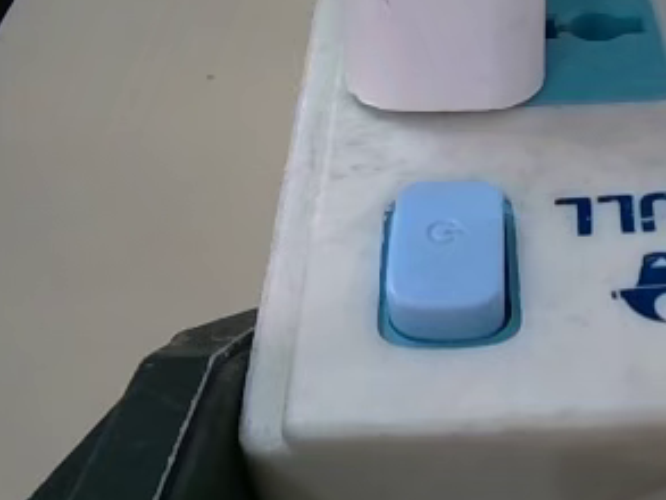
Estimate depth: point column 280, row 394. Around 0.077 metres.
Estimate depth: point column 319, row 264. Around 0.087 metres.
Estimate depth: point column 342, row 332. Around 0.080 metres.
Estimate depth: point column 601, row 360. Around 0.074 metres.
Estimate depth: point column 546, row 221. Around 0.086 metres.
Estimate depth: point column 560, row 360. Around 0.074 metres.
